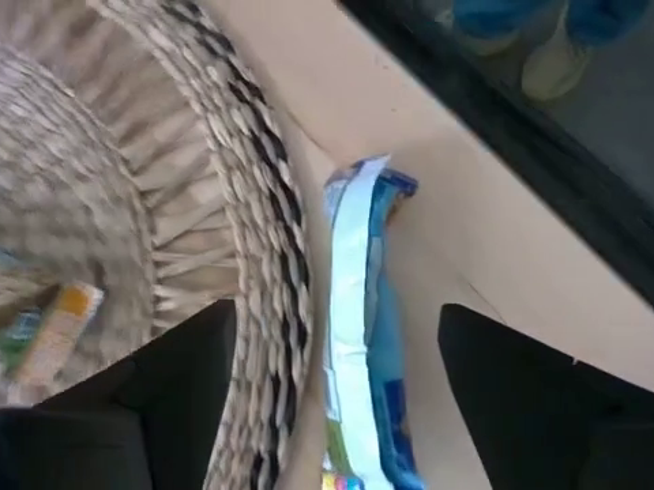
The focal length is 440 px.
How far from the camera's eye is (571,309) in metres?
0.182

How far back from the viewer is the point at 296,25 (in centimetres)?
19.5

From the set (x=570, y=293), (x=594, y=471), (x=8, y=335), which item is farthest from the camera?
(x=570, y=293)

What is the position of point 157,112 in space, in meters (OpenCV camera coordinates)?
(-0.074, -0.057, 0.188)

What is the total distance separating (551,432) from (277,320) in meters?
0.121

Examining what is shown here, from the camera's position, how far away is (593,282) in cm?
18.3

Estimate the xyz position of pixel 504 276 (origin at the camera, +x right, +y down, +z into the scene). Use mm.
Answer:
(72, 13, 183)

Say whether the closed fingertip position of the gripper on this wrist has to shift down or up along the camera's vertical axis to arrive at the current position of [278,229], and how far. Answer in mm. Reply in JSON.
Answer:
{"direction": "up", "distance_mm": 26}

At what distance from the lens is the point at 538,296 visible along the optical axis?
0.599ft

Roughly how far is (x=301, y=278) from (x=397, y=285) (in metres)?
0.039

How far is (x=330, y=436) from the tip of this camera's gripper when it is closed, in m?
0.076

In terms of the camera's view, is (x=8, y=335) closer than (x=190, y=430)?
No

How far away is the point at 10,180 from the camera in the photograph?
0.606 ft

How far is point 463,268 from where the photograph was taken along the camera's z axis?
184 mm

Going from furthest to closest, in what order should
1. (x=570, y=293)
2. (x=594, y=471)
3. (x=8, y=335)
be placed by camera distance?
1. (x=570, y=293)
2. (x=8, y=335)
3. (x=594, y=471)

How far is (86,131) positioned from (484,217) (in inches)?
6.87

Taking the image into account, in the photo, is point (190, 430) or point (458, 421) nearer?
point (190, 430)

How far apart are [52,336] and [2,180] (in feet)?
0.245

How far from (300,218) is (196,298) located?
54mm

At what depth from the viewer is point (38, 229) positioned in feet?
0.594

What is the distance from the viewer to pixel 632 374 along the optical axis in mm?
179

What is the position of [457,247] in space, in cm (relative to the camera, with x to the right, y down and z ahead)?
(5.3, 0.1, 18.5)

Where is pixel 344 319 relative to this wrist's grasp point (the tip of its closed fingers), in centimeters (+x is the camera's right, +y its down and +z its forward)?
(0.1, 0.6, 4.7)

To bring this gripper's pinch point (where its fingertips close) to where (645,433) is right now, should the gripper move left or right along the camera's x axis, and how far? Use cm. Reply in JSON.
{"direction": "right", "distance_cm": 3.2}

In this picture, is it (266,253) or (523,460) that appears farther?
(266,253)

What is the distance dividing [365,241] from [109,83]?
134 millimetres

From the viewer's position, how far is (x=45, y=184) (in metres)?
0.184
